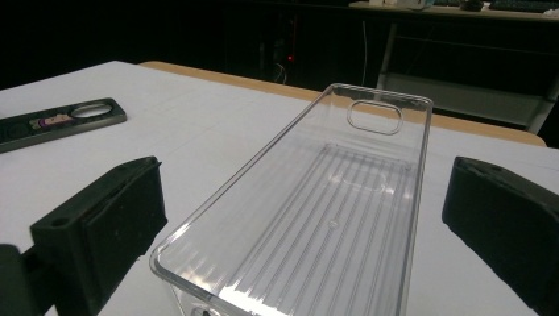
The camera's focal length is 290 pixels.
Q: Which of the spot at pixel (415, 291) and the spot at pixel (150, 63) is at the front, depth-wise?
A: The spot at pixel (415, 291).
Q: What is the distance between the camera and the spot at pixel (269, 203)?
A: 9.1 inches.
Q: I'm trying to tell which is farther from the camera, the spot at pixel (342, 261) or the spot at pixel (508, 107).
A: The spot at pixel (508, 107).
